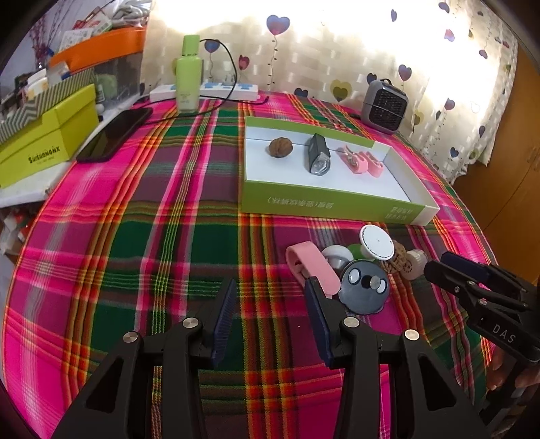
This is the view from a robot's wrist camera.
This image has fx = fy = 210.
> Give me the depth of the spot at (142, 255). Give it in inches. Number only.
5.6
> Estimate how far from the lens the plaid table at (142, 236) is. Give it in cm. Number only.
15.1
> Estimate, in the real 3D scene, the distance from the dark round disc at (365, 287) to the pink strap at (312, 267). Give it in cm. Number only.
4.5
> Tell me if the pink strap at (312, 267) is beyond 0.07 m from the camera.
yep
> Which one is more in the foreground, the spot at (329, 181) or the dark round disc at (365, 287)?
dark round disc at (365, 287)
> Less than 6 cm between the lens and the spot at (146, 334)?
nope
